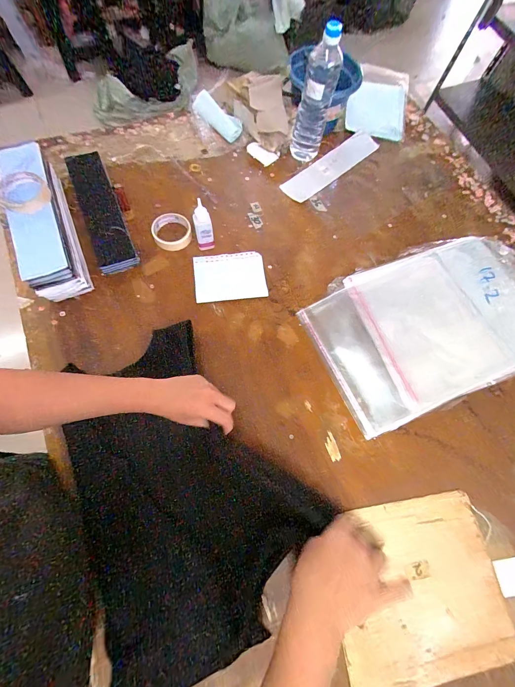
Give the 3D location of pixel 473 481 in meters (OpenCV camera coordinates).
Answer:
(0.408, 0.260, 0.549)

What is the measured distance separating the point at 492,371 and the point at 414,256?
29.5 cm

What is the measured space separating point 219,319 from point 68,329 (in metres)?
0.32

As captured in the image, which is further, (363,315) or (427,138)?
(427,138)

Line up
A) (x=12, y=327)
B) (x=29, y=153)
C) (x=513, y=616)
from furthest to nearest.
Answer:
(x=12, y=327), (x=29, y=153), (x=513, y=616)

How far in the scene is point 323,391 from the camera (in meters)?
0.59

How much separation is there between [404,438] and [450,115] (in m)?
2.09

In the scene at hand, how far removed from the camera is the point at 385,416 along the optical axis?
581 mm

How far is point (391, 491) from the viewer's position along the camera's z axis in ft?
1.76

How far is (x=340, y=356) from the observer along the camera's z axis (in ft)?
2.06

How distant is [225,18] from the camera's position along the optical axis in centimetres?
167.7

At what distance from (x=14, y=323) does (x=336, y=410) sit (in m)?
1.93

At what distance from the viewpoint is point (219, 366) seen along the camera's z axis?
61.9 cm

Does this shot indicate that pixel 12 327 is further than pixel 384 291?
Yes

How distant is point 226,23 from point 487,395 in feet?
7.76

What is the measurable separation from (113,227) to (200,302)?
315 millimetres

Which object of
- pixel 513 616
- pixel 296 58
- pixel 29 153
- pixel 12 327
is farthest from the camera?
pixel 12 327

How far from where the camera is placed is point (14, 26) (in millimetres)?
1627

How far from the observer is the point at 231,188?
76.5cm

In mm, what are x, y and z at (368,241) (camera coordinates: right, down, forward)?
(276, -255, 724)

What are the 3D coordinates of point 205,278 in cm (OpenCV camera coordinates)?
(-11.9, -14.8, 66.4)

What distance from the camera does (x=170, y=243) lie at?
0.67 metres

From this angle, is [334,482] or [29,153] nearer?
[334,482]
